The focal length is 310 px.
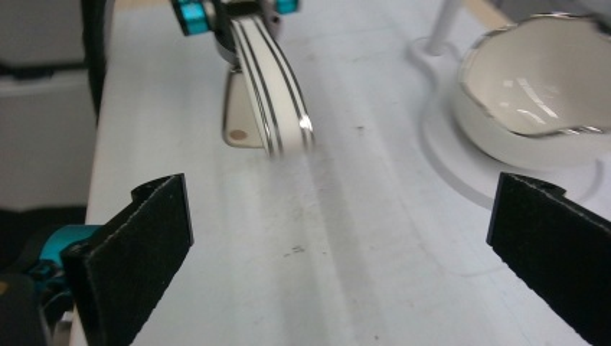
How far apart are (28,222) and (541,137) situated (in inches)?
20.37

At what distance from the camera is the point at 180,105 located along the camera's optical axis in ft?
1.108

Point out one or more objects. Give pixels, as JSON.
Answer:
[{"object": "striped handle", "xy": [278, 92]}]

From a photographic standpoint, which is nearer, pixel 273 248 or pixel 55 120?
pixel 273 248

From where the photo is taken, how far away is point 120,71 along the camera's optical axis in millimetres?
368

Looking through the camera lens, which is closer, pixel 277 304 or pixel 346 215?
pixel 277 304

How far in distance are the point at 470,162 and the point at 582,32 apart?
0.132 meters

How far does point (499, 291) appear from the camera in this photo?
0.235m

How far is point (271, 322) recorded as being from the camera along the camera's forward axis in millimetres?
219

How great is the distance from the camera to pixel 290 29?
430 mm

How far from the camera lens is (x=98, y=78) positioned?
0.375 meters

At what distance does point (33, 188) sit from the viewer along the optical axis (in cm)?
94.7

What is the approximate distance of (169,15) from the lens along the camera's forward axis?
0.443 meters

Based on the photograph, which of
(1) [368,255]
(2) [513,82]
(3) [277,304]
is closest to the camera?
(3) [277,304]

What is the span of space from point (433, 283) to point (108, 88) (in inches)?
15.11

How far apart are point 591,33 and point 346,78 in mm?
217

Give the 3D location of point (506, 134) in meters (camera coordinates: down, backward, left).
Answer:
(-0.029, -0.238, -0.154)

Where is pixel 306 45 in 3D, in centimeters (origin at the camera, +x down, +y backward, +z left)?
(-16.7, -41.0, -0.1)
